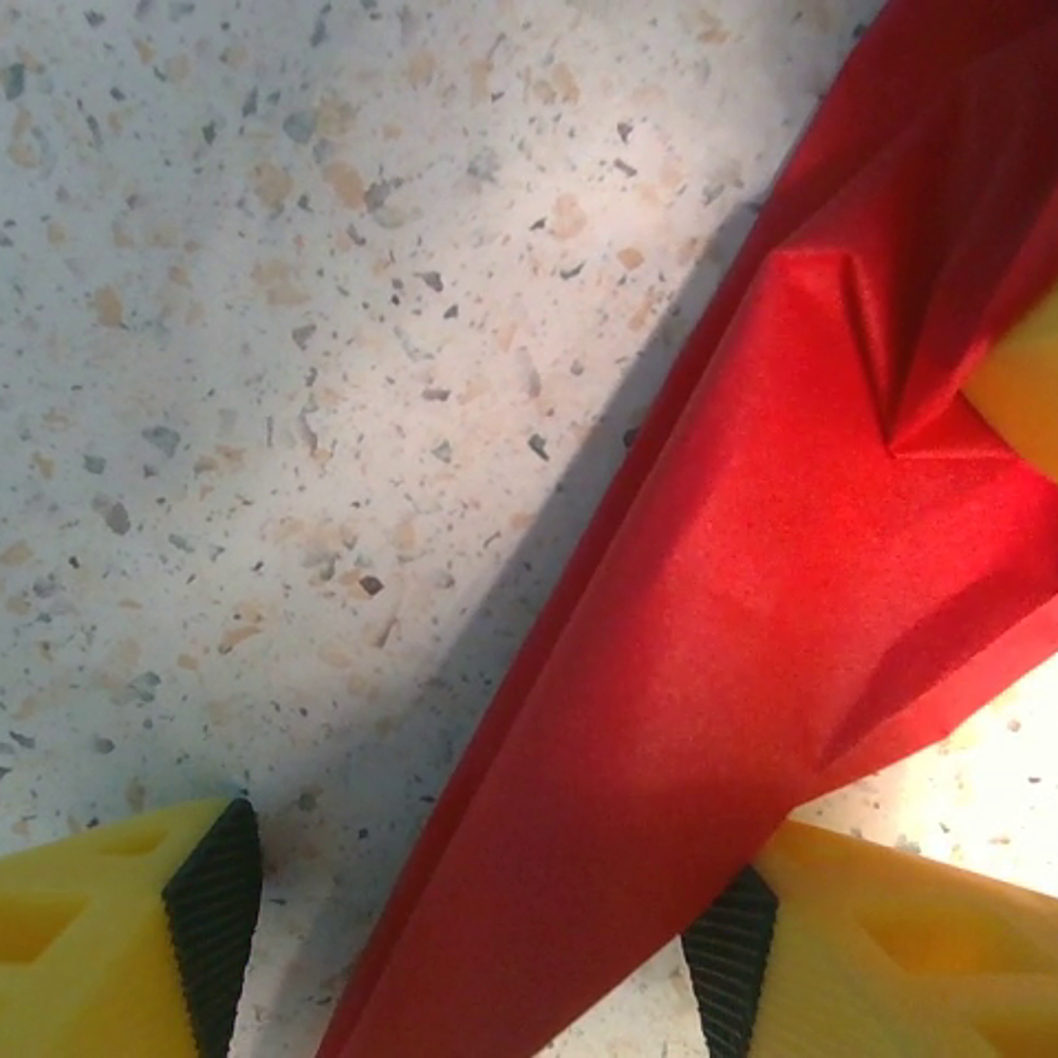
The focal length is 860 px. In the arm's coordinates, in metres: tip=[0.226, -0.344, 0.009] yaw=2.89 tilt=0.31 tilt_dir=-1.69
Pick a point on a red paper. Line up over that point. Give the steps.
Red paper: pixel (821, 563)
Spot straight below the gripper: (467, 843)
Offset right in the image ≈ 0.033 m
Offset up in the image ≈ 0.033 m
Image right, in the arm's axes = (cos(yaw), sin(yaw)) = (cos(2.89), sin(2.89)) = (-0.969, 0.249)
Image up, in the arm's axes = (-sin(yaw), cos(yaw)) = (-0.249, -0.969)
Move = offset right · image right + offset up · image up = 0.033 · (-0.969, 0.249) + 0.033 · (-0.249, -0.969) = (-0.040, -0.024) m
Goal = tip + move = (0.226, -0.344) + (-0.040, -0.024) = (0.186, -0.368) m
Length of the move = √((-0.040)² + (-0.024)²) = 0.047 m
Lined up before the move (within 0.02 m)? 0.047 ≥ 0.02, so no
